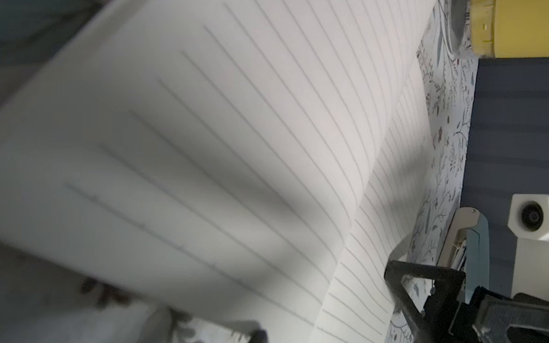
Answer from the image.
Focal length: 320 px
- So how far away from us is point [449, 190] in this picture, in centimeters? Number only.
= 40.9
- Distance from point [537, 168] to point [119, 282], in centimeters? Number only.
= 61.3
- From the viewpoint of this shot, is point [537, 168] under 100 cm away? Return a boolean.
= true
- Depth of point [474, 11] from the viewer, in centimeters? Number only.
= 26.9
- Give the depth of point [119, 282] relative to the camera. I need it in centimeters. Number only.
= 8.5
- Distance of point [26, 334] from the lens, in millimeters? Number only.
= 76
